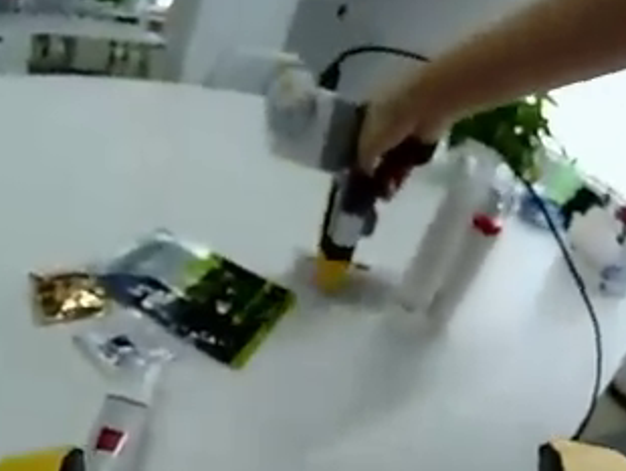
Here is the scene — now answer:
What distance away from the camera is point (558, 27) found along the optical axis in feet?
0.737

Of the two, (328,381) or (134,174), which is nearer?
(328,381)

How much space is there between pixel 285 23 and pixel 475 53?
9.618 ft

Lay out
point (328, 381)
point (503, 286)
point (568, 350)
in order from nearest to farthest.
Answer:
point (328, 381) → point (568, 350) → point (503, 286)

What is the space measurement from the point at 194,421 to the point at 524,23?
34.1 cm

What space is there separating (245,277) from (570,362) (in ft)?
1.385

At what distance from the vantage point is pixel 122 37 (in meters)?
2.103

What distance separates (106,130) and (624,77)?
2.457 metres

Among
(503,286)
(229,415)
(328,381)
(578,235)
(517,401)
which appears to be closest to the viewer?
(229,415)

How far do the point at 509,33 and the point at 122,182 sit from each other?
0.446 m

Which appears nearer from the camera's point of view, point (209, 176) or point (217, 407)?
point (217, 407)

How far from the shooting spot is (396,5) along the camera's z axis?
2.758 metres

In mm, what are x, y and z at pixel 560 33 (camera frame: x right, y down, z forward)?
(163, -136, 225)

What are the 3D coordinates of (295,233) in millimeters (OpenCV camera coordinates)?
(-21, -2, 519)

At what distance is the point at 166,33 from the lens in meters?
2.663

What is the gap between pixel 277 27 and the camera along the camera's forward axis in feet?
9.206

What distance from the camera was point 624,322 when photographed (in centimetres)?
68.1

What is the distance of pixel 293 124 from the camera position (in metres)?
0.332

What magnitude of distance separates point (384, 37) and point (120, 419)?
3.142 meters

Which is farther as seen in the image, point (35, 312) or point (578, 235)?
point (578, 235)

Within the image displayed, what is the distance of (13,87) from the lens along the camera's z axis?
720mm

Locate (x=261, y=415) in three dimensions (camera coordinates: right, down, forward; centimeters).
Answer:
(-3.4, 12.0, 26.8)

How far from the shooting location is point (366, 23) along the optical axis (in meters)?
2.950
